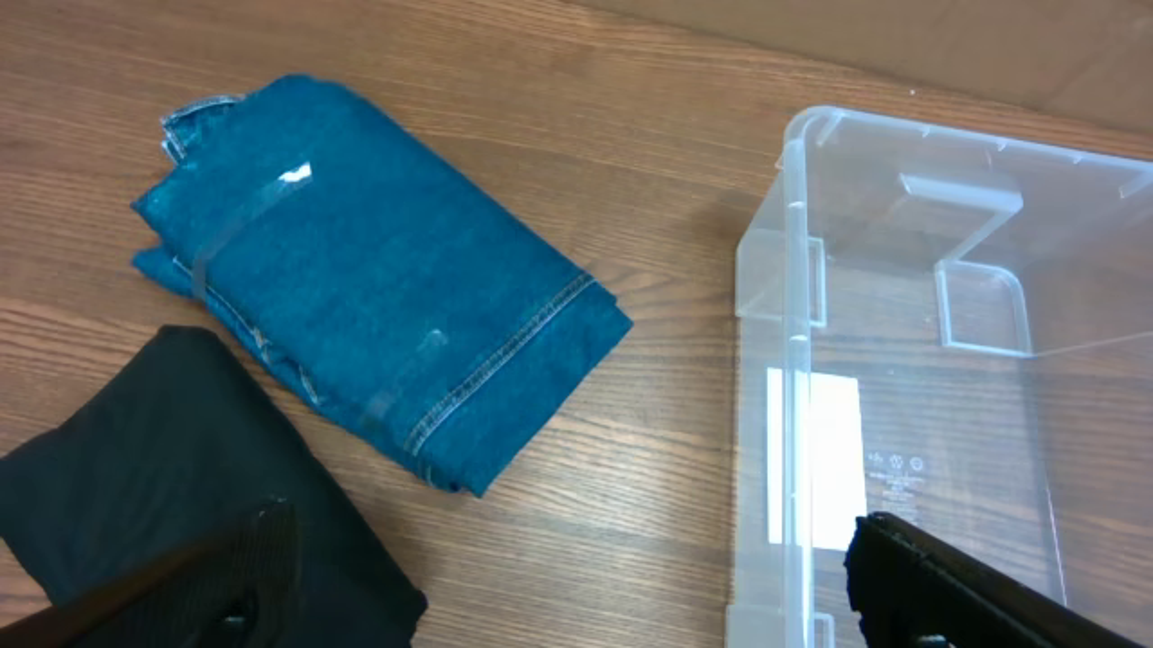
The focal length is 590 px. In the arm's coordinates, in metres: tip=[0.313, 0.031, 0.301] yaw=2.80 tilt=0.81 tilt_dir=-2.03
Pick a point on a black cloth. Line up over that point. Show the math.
Black cloth: pixel (177, 450)
Going straight down, the gripper lands at: (519, 534)
Offset right in the picture ≈ -0.199 m
Offset up in the picture ≈ 0.042 m
Picture right, in the arm's axes = (cos(yaw), sin(yaw)) = (cos(2.80), sin(2.80)) = (-0.942, 0.335)
Picture up, in the arm's axes = (-sin(yaw), cos(yaw)) = (-0.335, -0.942)
Move = offset right × picture right + offset up × picture up = -0.199 × (-0.942, 0.335) + 0.042 × (-0.335, -0.942) = (0.173, -0.106) m
Goal = tip + move = (0.313, 0.031) + (0.173, -0.106) = (0.486, -0.075) m
Length of the move = √(0.173² + (-0.106)²) = 0.203 m
Lined up to begin with (within 0.02 m)? 0.203 ≥ 0.02, so no
